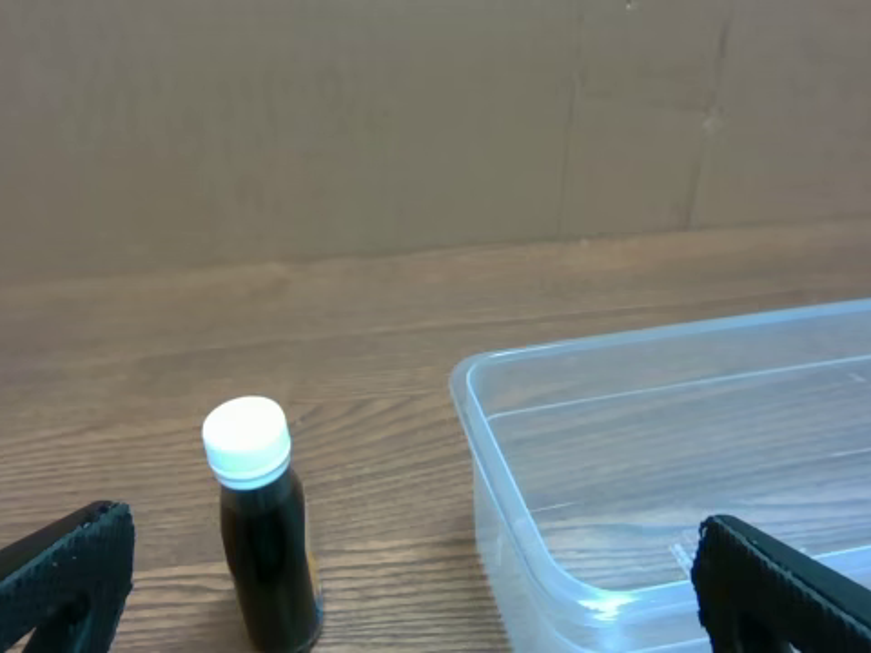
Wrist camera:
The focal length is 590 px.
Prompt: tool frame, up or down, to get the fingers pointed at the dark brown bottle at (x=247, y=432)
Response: Down

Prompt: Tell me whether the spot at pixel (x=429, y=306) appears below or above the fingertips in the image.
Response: Above

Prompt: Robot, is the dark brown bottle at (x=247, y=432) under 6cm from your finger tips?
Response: No

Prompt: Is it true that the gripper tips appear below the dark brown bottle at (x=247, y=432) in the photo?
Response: Yes

